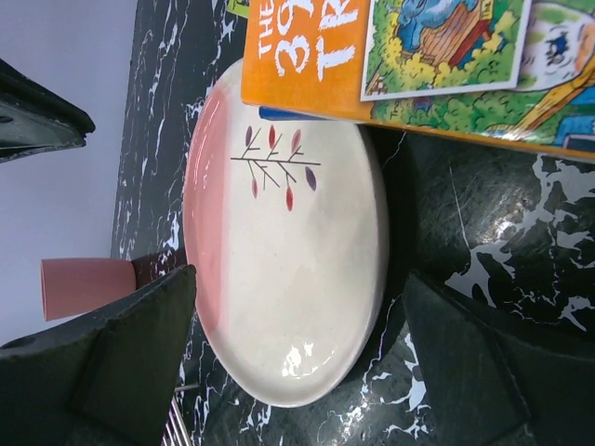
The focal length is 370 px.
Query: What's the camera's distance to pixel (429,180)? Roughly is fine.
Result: About 14 centimeters.
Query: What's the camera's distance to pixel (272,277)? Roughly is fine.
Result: About 22 centimeters.
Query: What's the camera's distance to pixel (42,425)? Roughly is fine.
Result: About 6 centimeters.
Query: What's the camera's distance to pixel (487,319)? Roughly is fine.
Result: About 9 centimeters.
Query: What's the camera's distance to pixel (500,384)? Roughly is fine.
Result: About 8 centimeters.
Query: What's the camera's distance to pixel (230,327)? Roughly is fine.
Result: About 26 centimeters.
